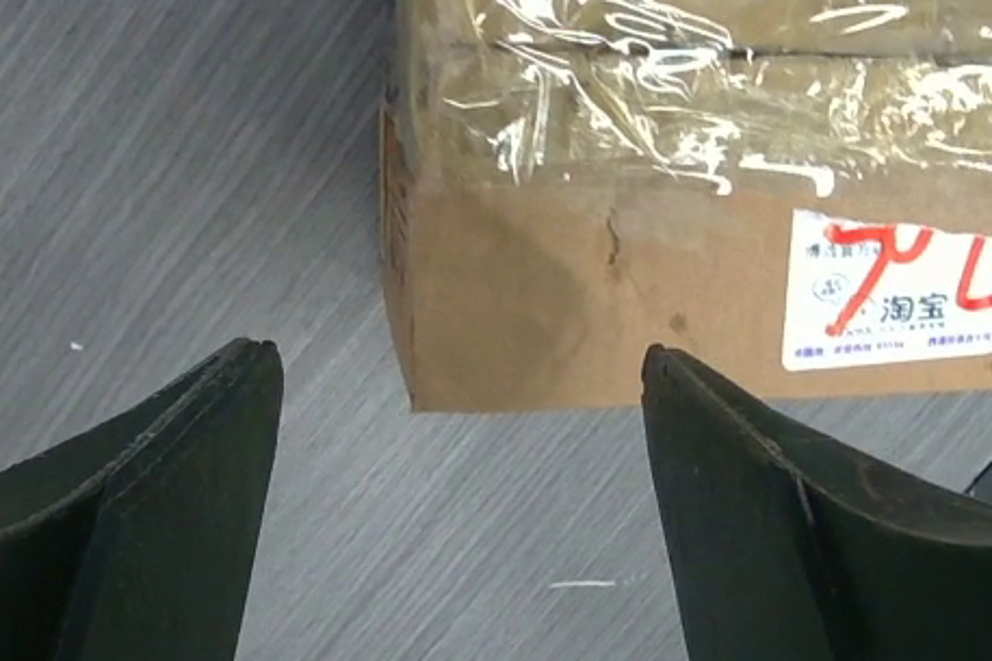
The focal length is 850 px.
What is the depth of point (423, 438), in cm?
27.6
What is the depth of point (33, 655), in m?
0.065
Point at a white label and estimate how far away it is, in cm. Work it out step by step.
Position in the image: (878, 293)
Edge pixels: (929, 358), (942, 233)
Size in pixels = sqrt((942 - 929)^2 + (358 - 233)^2) = 126 px
Actual size: about 2.8 cm
Distance from the camera = focal length * actual size / size in pixels = 850 * 2.8 / 126 = 18.9 cm
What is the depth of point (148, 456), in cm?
9.1
